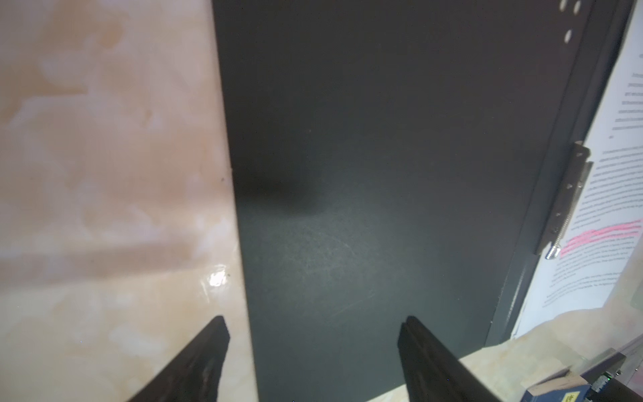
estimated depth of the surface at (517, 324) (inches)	10
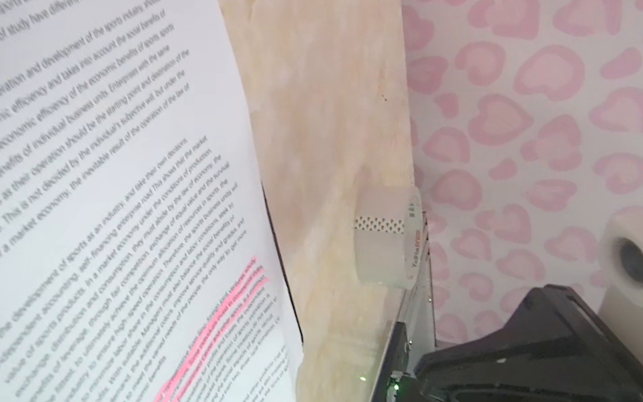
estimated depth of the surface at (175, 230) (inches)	8
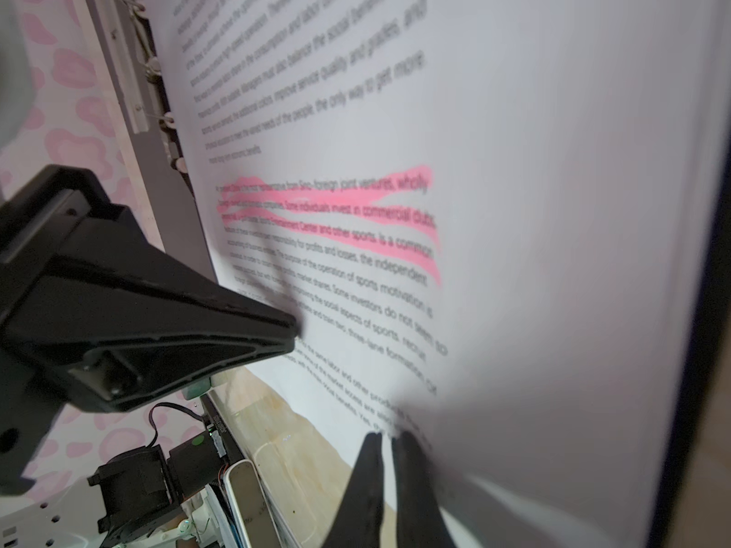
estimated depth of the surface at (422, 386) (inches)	3
